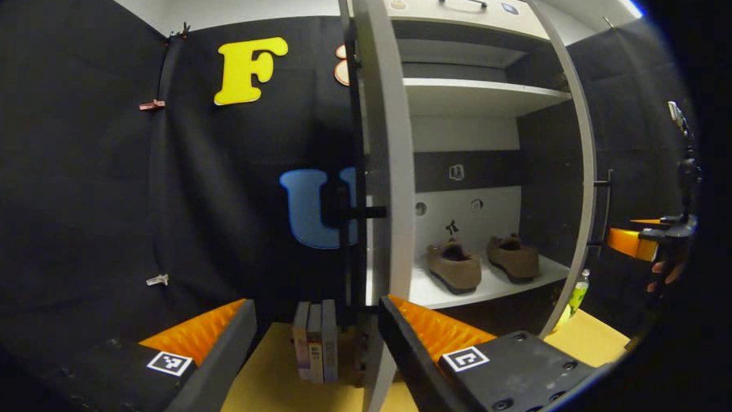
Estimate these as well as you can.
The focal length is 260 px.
Of the spot at (447,301) and the spot at (208,321), the one nearer the lens is the spot at (208,321).
Comparing how far the spot at (220,272) and the spot at (459,86) are from the camera, the nearer is the spot at (459,86).
The distance of the spot at (447,301) from the spot at (220,272) is about 82 centimetres.
